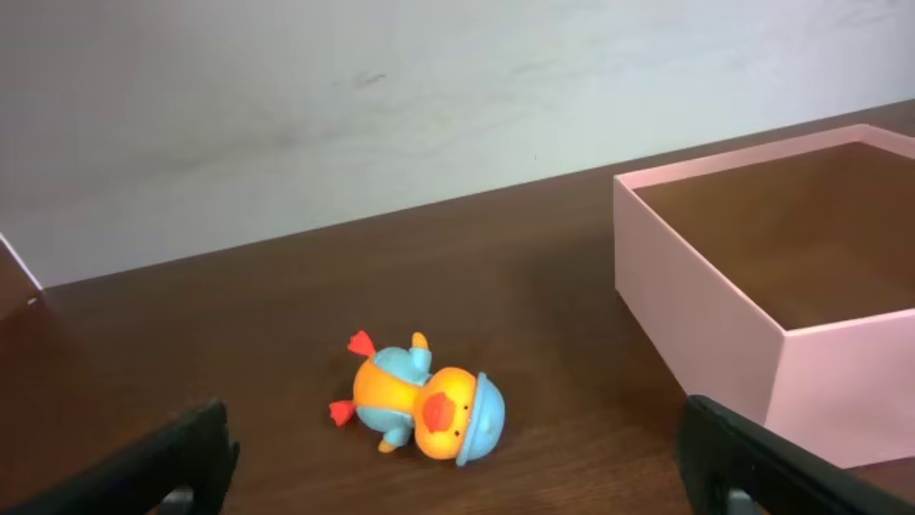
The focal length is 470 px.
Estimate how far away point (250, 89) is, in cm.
53.8
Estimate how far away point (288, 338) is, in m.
0.423
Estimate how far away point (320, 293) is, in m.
0.479
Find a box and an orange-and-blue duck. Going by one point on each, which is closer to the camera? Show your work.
Box: at (764, 229), depth ≈ 36.3 cm
Orange-and-blue duck: at (443, 406), depth ≈ 26.9 cm
Compare the depths: 26.9 < 36.3
Answer: orange-and-blue duck
